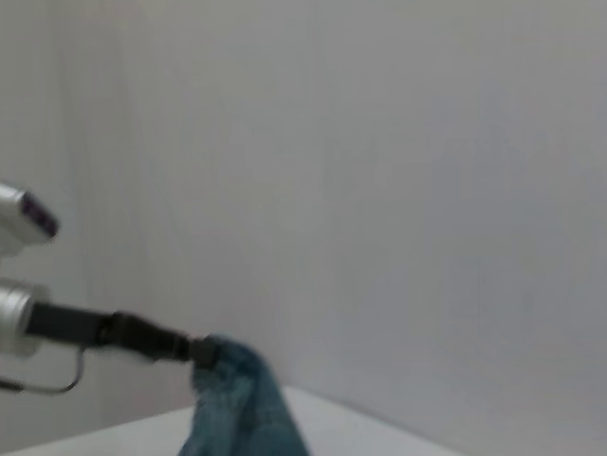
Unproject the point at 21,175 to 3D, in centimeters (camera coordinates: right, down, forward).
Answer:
(-45.2, -8.5, 120.3)

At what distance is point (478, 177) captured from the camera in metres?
0.650

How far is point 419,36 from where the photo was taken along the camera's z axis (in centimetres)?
68.0

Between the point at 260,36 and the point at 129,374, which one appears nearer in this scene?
the point at 260,36

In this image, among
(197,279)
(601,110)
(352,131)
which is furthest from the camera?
(197,279)

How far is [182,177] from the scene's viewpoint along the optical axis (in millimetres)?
1065

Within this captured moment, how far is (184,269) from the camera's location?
1.102m

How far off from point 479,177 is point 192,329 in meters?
0.591

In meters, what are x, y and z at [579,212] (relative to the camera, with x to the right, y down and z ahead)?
(0.207, -0.012, 0.577)

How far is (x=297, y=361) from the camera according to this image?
0.914 metres

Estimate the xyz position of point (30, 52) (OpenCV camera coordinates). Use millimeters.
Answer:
(-433, -277, 1195)

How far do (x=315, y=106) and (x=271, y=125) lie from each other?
0.084m

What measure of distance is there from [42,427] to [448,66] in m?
0.959

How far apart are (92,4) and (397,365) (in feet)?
2.587

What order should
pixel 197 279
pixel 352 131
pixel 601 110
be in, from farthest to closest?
pixel 197 279, pixel 352 131, pixel 601 110

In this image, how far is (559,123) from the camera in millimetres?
581

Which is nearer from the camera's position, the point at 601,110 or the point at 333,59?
the point at 601,110

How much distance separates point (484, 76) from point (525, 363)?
0.789 feet

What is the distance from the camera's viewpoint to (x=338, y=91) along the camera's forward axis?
0.777m

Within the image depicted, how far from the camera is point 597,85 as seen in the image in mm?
552

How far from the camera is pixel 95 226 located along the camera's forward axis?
4.389ft

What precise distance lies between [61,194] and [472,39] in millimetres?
825
